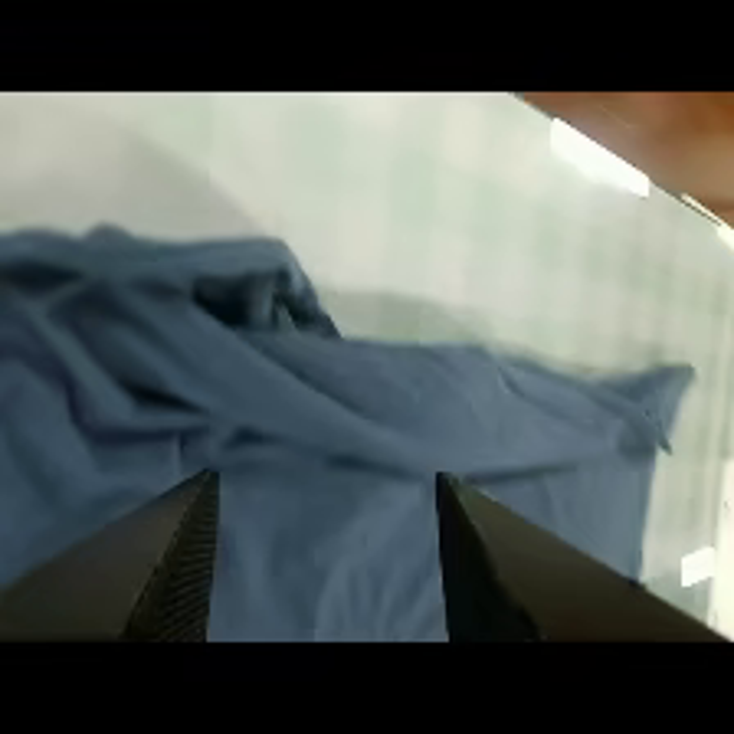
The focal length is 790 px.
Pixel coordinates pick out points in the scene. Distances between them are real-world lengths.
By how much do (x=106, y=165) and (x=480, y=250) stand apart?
250 mm

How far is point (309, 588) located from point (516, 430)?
0.199m

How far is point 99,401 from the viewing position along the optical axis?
0.288 m

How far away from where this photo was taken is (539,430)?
53.9cm

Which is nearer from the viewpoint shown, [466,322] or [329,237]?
[329,237]

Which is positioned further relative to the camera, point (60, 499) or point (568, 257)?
point (568, 257)

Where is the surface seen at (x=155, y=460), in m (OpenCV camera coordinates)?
(-0.073, 0.032, 0.310)

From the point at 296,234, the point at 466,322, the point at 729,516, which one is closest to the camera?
the point at 296,234

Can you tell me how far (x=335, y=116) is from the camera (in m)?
0.378

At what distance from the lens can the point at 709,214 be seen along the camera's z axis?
0.760 metres

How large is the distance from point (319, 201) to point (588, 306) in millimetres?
288

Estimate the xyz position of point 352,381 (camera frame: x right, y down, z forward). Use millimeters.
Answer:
(5, 1, 401)

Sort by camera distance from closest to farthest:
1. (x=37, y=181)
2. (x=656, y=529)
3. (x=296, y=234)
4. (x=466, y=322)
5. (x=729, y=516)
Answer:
(x=37, y=181) → (x=296, y=234) → (x=466, y=322) → (x=656, y=529) → (x=729, y=516)

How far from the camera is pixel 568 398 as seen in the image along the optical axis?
1.874ft

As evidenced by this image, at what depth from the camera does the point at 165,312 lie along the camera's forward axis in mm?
311

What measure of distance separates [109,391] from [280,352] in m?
0.091

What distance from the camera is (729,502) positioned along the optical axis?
0.858 m

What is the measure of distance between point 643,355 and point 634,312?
4.4 centimetres

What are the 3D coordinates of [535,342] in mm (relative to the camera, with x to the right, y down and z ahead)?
(131, -26, 534)

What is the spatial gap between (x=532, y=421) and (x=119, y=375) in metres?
0.318

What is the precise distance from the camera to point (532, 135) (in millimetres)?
513

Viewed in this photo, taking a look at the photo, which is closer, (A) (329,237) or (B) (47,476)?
(B) (47,476)

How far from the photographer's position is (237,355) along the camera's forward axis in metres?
0.338
